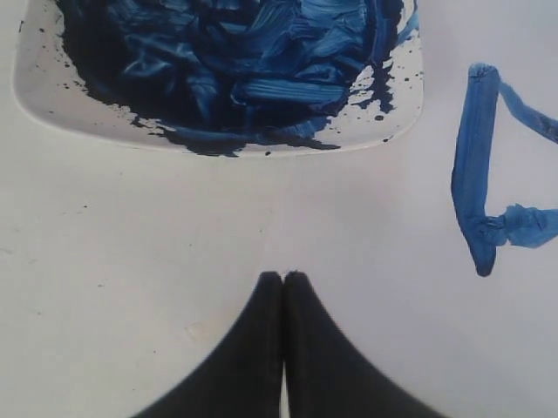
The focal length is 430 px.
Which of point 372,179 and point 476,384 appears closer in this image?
point 476,384

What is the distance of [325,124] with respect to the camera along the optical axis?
0.260m

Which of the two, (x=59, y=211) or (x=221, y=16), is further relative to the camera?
(x=221, y=16)

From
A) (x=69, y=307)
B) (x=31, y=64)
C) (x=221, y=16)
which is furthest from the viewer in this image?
(x=221, y=16)

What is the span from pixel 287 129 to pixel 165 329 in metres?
0.131

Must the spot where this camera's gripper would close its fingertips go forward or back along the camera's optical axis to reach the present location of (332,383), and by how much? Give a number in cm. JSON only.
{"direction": "back", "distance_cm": 5.2}

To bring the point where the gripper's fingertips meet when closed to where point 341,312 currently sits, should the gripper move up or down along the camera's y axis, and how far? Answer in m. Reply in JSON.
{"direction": "down", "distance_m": 0.034}

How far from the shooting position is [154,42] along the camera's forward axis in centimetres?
27.6

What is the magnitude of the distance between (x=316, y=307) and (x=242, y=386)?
0.106 feet

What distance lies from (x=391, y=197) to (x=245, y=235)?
0.091 metres

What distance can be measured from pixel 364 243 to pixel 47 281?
17.1cm

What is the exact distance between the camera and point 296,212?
0.820 ft

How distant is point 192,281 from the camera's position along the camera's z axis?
0.759 ft

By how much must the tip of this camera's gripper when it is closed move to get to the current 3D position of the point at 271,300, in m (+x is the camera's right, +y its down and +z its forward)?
(-0.003, -0.007, -0.022)

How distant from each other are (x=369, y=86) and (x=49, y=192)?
20.0 centimetres

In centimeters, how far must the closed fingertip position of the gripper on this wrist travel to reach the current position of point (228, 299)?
11.6

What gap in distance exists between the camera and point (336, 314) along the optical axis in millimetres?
231

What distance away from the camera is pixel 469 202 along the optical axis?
261 mm

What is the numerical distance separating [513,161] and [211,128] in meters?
0.189

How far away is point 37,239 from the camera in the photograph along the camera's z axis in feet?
0.763

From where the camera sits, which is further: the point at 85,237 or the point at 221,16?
the point at 221,16

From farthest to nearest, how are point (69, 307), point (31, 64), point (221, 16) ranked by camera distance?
point (221, 16)
point (31, 64)
point (69, 307)

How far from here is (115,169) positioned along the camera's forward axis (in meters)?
0.251

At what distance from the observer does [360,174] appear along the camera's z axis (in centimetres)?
26.2

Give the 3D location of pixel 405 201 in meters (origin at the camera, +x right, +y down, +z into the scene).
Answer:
(0.076, 0.007, 0.258)

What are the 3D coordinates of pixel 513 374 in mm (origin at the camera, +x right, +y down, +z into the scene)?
(123, 97, 227)

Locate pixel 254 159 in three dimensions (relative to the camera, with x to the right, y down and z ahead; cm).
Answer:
(-1.5, -1.8, 26.0)
